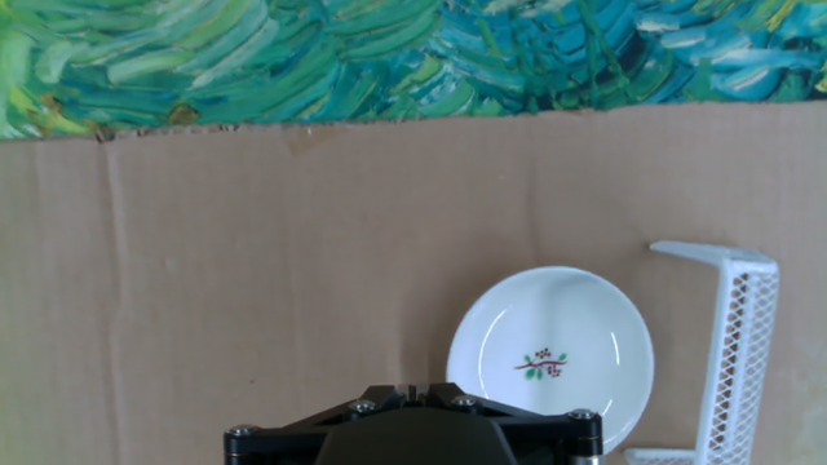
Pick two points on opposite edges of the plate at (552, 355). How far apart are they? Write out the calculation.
True size ≈ 9.7 cm
Opposite edges: (472, 307), (651, 386)
Size in pixels = sqrt((651 - 472)^2 + (386 - 307)^2) = 196 px
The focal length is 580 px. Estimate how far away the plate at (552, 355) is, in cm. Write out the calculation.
Distance from the camera = focal length * true size / size in pixels = 580 * 9.7 / 196 = 28.7 cm
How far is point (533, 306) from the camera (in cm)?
28.9
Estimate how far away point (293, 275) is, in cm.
28.4
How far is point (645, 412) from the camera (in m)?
0.309
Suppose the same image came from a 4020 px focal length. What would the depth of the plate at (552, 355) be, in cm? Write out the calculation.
Distance from the camera = focal length * true size / size in pixels = 4020 * 9.7 / 196 = 198.9 cm
